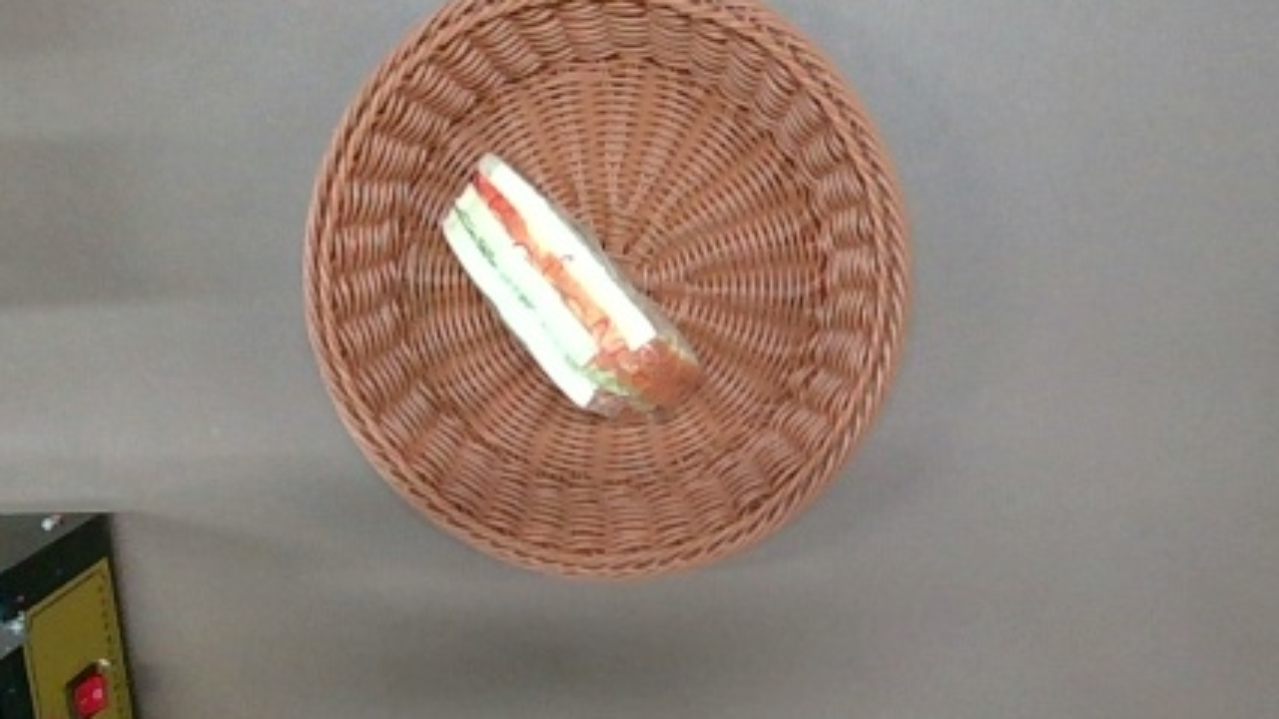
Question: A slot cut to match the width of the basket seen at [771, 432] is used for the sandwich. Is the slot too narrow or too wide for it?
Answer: Too wide

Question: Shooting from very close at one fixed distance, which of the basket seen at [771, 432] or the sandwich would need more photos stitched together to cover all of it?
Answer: The basket

